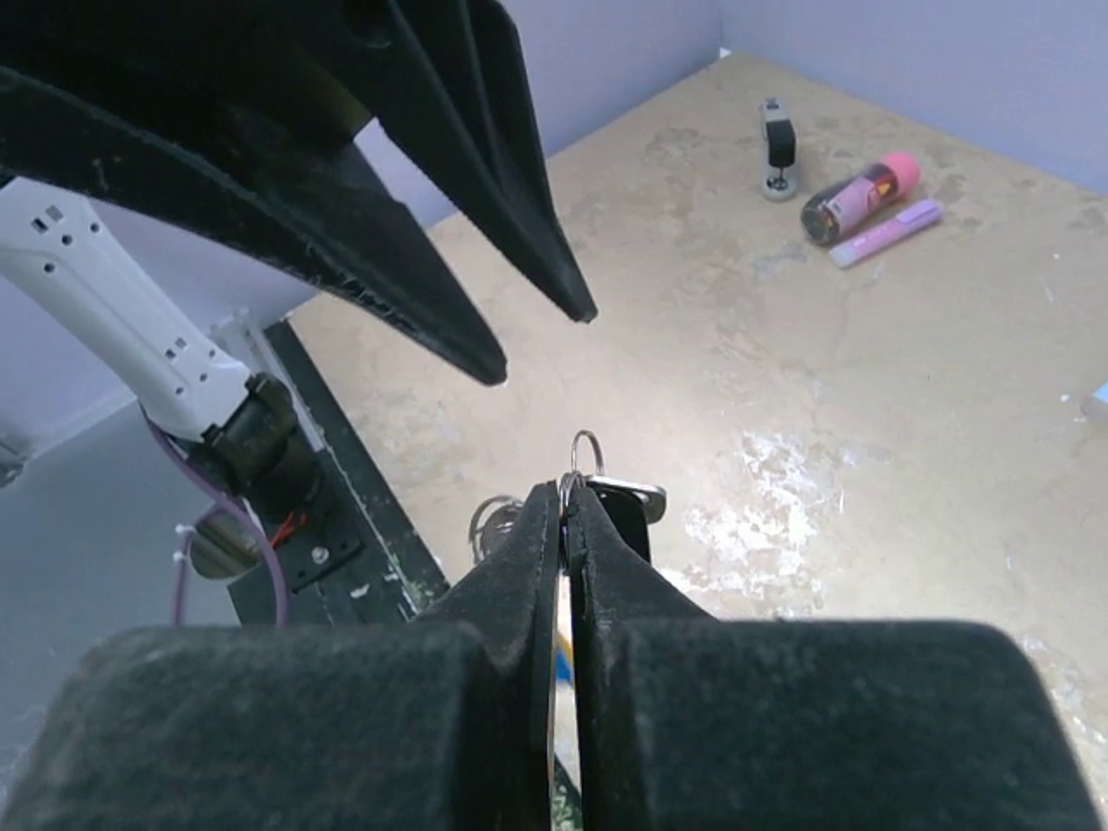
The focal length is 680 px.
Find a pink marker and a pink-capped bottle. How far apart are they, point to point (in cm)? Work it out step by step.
Pink marker: pixel (925, 212), depth ≈ 66.0 cm
Pink-capped bottle: pixel (840, 206), depth ≈ 65.0 cm
Gap across the image ≈ 8.8 cm
Depth gap = 66.0 - 65.0 = 1.0 cm
Distance = √(gap across the image² + depth gap²) = √(8.8² + 1.0²) = 8.9 cm
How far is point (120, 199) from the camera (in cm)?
12.4
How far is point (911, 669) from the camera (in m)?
0.032
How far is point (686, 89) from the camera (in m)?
0.908
